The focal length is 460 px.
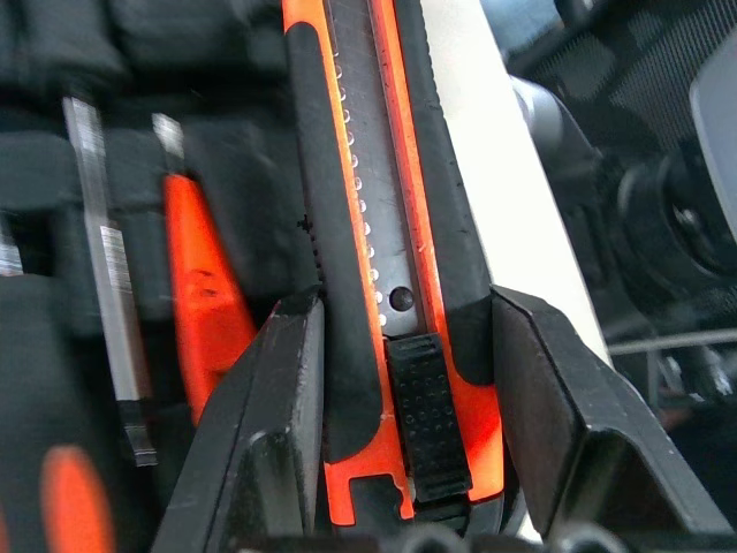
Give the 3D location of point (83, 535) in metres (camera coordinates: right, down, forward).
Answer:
(-0.056, 0.050, 0.088)

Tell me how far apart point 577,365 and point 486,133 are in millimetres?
143

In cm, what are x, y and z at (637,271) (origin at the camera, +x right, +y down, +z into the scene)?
(16.1, -0.4, 27.3)

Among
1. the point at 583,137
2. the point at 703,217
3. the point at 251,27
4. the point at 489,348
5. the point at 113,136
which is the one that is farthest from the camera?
the point at 583,137

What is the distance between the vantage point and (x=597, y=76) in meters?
0.480

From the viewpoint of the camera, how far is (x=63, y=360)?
3.92 inches

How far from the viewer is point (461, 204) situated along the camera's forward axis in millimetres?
102

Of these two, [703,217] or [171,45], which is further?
[703,217]

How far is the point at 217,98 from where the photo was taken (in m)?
0.137

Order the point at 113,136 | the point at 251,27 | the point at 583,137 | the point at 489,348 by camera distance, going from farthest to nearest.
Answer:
the point at 583,137 > the point at 251,27 > the point at 113,136 > the point at 489,348

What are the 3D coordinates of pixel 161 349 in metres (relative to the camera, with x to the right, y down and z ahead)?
(-0.050, 0.018, 0.110)

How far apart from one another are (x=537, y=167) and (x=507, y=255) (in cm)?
4.7

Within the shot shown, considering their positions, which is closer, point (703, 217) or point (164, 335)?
point (164, 335)

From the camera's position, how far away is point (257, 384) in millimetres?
69

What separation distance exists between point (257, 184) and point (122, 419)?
2.54 inches

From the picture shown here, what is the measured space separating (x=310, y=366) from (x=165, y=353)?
5.1cm

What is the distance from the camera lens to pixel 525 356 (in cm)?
7.8

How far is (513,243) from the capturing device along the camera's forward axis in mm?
177

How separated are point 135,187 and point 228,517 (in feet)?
0.293

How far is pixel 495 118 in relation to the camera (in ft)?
0.637

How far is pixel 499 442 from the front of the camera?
93 millimetres

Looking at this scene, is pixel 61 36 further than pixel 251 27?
No

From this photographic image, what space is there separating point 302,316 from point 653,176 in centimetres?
27.1
